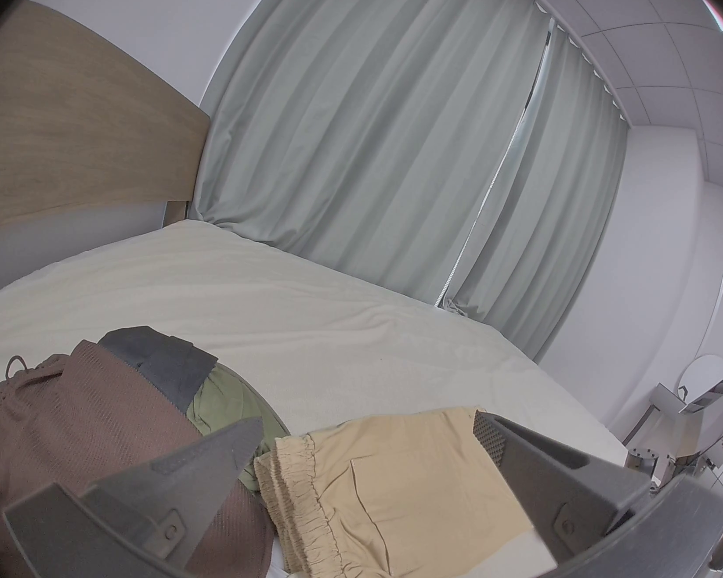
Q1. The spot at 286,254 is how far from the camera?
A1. Its depth is about 102.4 cm.

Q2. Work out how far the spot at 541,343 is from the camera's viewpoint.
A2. The spot at 541,343 sits about 163.1 cm away.

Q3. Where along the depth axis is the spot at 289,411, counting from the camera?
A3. The camera is 26.9 cm from the spot at 289,411.

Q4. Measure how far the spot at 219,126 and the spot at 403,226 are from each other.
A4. roughly 99.1 cm

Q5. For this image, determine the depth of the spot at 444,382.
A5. Around 50.3 cm.

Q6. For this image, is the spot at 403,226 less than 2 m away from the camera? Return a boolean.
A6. True

